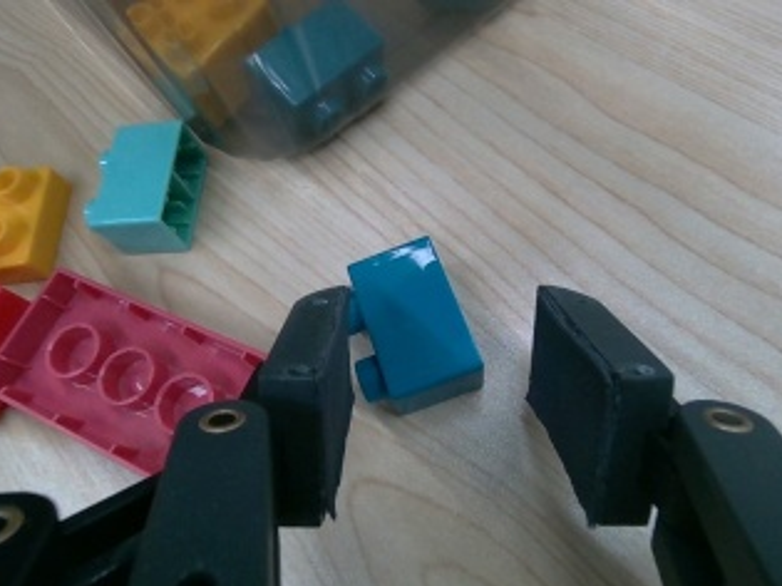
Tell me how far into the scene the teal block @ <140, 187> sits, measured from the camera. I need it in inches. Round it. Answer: 5 in.
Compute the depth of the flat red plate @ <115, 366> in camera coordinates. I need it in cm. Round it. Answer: 12 cm.
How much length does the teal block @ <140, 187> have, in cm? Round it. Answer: 4 cm.
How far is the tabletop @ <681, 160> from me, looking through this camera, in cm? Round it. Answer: 13 cm.
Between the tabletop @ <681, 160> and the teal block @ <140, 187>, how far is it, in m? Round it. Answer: 0.13 m.
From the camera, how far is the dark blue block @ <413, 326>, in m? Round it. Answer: 0.11 m.
